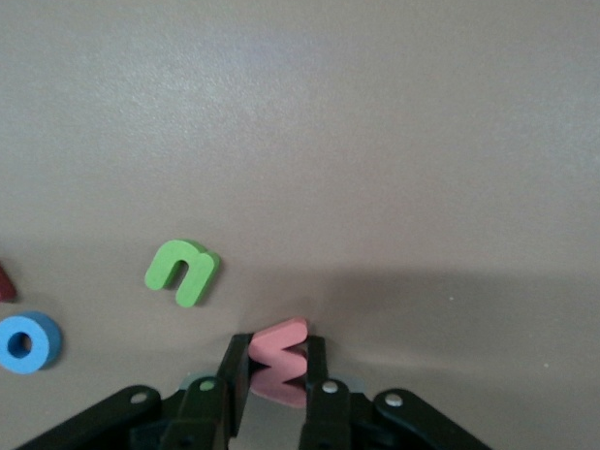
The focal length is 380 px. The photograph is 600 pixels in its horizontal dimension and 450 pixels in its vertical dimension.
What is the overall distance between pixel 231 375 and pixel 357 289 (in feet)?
0.198

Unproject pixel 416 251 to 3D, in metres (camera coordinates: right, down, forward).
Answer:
(0.048, 0.011, 0.154)

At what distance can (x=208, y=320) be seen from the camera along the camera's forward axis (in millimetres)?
160

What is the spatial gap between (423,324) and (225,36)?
0.144 meters

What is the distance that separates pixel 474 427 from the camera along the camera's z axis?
15.7cm

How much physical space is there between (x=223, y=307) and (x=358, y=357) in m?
0.061

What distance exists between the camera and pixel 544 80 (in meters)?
0.147

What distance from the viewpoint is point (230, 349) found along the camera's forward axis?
0.145 metres

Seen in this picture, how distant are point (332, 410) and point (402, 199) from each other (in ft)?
0.280

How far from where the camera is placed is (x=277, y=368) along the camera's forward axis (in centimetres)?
15.2

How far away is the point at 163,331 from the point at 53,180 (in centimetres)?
8.0

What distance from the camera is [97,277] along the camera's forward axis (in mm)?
162

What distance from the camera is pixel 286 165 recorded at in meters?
0.155

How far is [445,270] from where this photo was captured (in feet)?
0.504

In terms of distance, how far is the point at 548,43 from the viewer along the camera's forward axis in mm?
146

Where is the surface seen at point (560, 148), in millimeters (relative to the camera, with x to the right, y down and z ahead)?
(105, -31, 148)

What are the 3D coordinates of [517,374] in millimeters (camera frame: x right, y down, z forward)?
(91, 63, 155)

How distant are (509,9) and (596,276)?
0.114 m
